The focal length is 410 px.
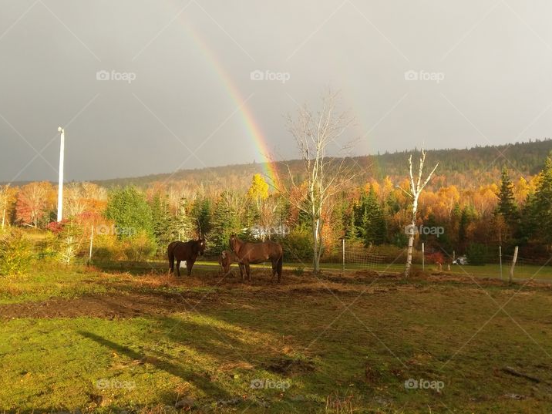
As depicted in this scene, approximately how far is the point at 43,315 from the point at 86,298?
267 cm

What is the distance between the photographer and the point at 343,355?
7.34 meters

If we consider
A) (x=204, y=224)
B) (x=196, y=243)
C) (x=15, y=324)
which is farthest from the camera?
(x=204, y=224)

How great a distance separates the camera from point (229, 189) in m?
73.9

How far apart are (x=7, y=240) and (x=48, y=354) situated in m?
12.7

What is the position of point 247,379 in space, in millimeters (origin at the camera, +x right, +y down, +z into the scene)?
(-417, 2463, 5888)

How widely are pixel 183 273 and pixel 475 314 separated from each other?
47.4 feet

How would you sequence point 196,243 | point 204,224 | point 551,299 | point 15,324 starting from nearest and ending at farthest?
point 15,324
point 551,299
point 196,243
point 204,224

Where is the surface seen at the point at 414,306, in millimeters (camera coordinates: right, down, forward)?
(4310, 3114, 13189)

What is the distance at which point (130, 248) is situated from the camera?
29.6 meters

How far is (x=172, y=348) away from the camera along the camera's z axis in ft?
24.2

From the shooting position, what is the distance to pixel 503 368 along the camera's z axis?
688 cm

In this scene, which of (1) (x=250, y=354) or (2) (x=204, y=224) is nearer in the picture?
(1) (x=250, y=354)

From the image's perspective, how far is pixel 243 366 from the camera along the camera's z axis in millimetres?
6501

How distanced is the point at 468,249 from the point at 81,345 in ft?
150

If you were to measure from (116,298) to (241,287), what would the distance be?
505 centimetres

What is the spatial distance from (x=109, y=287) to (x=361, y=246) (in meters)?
30.2

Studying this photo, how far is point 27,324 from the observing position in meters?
8.76

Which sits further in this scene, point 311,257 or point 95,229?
point 311,257

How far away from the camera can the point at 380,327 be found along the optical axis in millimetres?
9847

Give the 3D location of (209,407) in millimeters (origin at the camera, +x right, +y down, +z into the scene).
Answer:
(-787, 2357, 4832)

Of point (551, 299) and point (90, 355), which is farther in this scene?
point (551, 299)

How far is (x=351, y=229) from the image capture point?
49.3 m
